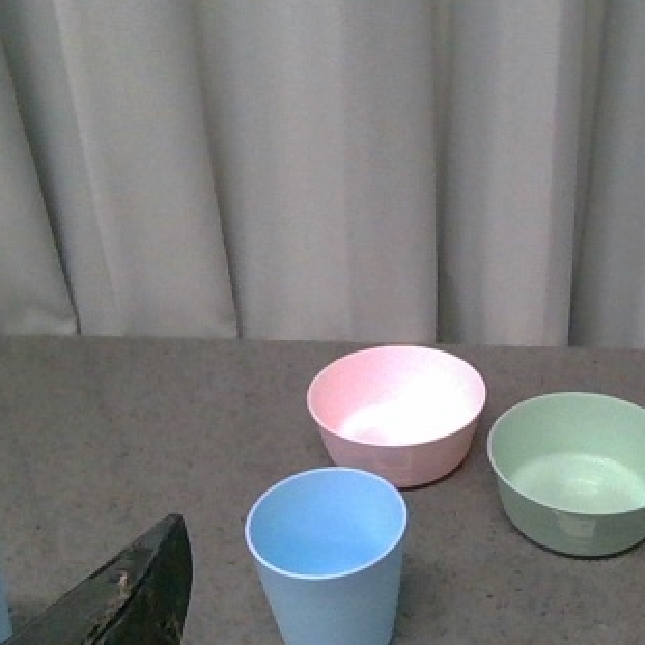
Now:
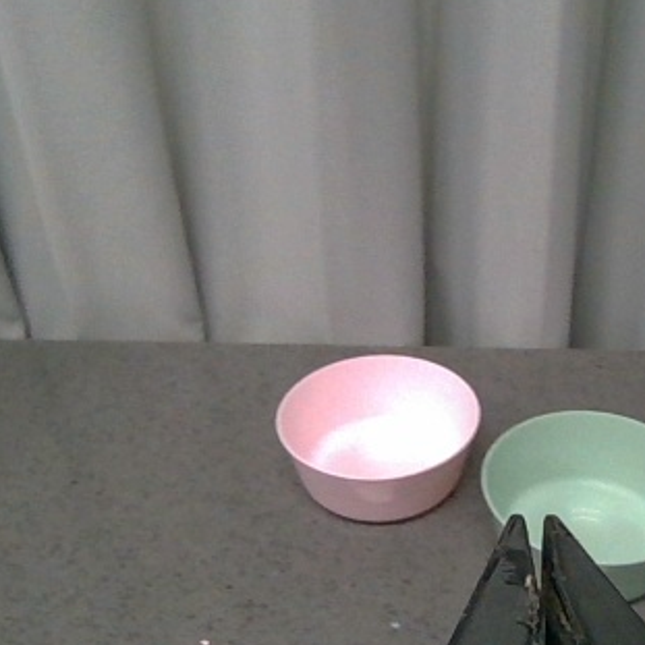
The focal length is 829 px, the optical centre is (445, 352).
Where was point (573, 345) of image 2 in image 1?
[572, 343]
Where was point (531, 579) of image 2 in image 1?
on the gripper
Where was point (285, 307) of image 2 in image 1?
[311, 307]
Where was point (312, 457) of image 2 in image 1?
[338, 427]
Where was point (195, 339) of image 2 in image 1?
[230, 336]
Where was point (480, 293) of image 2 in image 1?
[487, 295]
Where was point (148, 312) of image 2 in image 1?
[188, 309]
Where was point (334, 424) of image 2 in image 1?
[358, 403]
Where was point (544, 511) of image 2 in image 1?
[542, 478]
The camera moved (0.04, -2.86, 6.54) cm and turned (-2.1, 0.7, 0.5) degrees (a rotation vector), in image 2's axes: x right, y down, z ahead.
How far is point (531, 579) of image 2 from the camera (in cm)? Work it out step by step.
Same point in image 1: it moves with the camera, so can't triangulate
Depth ≈ 8.6 cm
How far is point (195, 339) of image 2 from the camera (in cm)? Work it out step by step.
Same point in image 1: (230, 336)
Lens distortion: small
With the camera's turn undone = (230, 336) rotated by (2.1, -0.7, -0.5) degrees = (219, 307)
Disparity in y = 307 − 339 = -32 px
Pixels from centre = 307 − 352 = -45 px
Depth = (focal length × move down − pixels from centre × move ahead) / disparity = (829 × (-2.86) − (-45) × 6.54) / (-32) = (-2370.94 − (-294.3)) / (-32) = -2076.64 / (-32) = 64.9 cm
